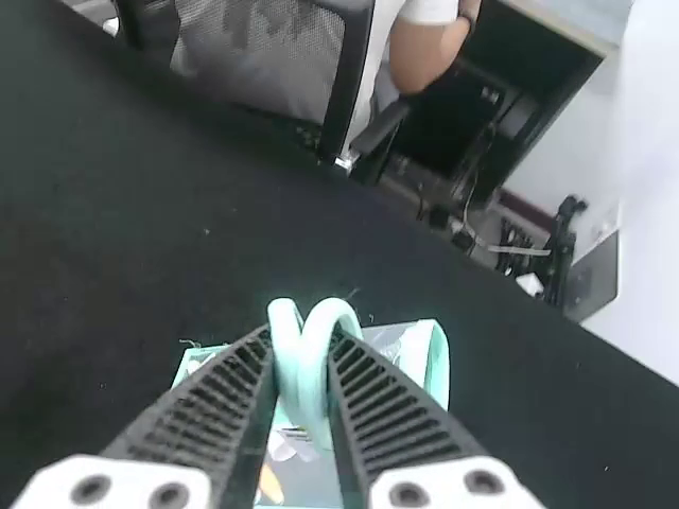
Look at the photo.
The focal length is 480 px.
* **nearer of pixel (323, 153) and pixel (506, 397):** pixel (506, 397)
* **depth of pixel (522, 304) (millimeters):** 548
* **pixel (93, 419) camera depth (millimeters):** 357
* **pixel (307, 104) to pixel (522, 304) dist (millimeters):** 432
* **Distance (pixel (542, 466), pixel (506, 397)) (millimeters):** 65
